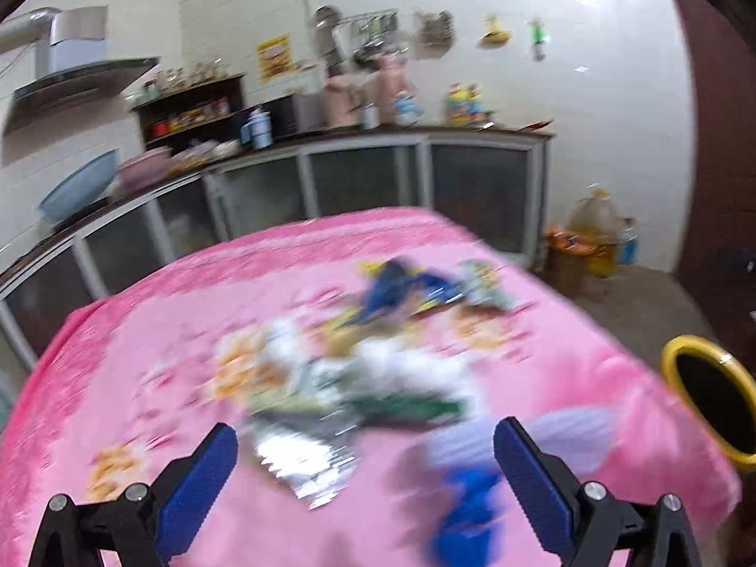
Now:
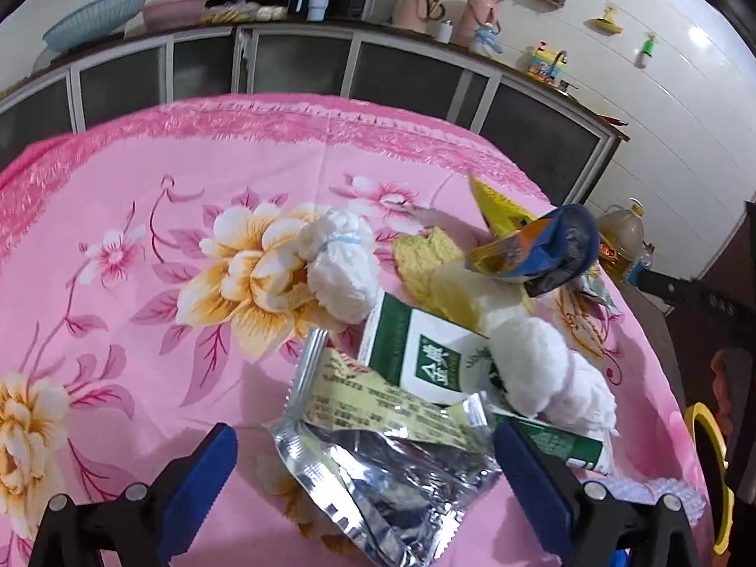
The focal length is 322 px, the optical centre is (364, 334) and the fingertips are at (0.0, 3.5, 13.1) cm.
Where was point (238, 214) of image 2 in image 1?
[230, 338]
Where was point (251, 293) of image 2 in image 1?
[242, 378]
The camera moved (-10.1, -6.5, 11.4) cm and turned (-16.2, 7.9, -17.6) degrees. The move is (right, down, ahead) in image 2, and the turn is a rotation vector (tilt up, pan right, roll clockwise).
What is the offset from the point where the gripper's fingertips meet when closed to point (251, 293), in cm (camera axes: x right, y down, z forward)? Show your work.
Match in image 1: (242, 378)
Lens distortion: too large to triangulate
Depth: about 18.5 cm
Right of the camera: about -6.8 cm
Down from the camera: about -2.5 cm
Offset = (right, down, depth) - fingertips = (-6.8, -2.5, 18.5) - (0.0, 3.5, 13.1) = (-6.8, -6.0, 5.4) cm
Would the fingertips close on that exact spot? no
